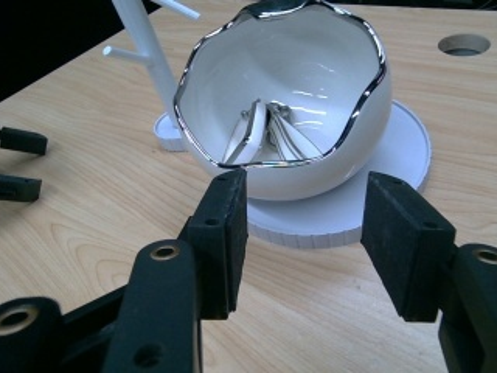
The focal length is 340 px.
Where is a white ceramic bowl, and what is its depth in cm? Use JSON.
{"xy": [294, 55], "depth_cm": 25.0}
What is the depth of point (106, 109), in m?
0.409
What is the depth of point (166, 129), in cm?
32.6
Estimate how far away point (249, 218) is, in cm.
23.3
